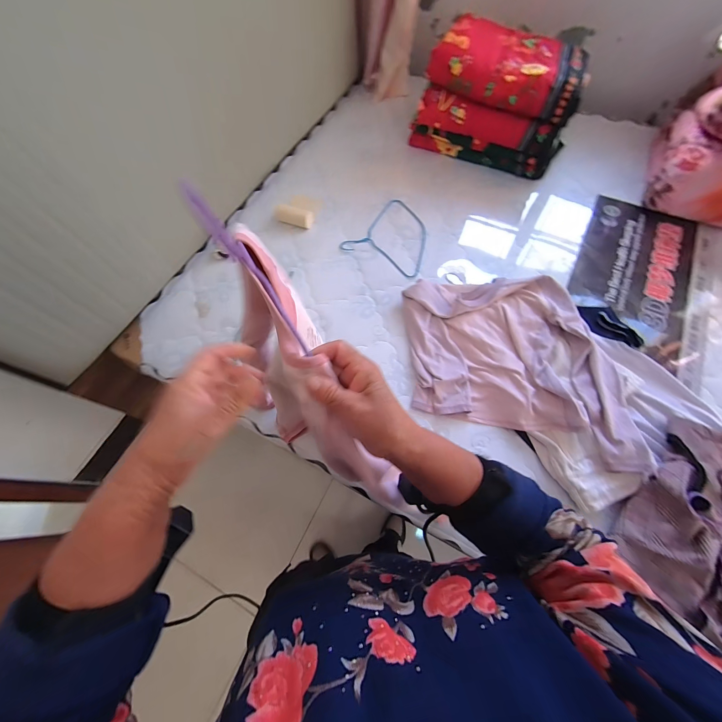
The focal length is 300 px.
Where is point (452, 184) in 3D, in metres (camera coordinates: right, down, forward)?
(0.356, -0.692, 1.191)

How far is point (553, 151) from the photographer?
3.538ft

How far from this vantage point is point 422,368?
82.9 centimetres

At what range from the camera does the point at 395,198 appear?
110.3cm

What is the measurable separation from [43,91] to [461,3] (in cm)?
145.9

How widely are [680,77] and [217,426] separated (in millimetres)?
1745

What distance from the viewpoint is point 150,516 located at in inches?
8.20

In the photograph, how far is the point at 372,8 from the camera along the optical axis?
1.19 m

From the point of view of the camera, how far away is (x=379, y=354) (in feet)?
2.86

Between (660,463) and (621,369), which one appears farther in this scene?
(621,369)

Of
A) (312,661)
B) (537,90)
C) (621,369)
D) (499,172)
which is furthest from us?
(499,172)

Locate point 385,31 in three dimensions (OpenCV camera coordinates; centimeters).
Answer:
(9.8, -129.5, 119.6)

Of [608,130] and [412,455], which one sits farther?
[608,130]

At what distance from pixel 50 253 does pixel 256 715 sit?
3.125 feet

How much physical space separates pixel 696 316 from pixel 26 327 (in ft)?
5.69

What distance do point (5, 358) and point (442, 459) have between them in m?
1.03

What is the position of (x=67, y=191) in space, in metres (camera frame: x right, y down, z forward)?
(-0.677, -0.390, 0.703)

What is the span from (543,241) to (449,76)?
1.28 meters

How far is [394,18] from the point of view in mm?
1148

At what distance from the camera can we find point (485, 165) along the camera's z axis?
113.1 centimetres

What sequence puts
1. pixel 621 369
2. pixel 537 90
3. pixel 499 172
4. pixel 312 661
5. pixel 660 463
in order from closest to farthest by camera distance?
1. pixel 312 661
2. pixel 660 463
3. pixel 621 369
4. pixel 537 90
5. pixel 499 172

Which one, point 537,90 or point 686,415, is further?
point 537,90

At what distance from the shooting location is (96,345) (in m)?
0.84
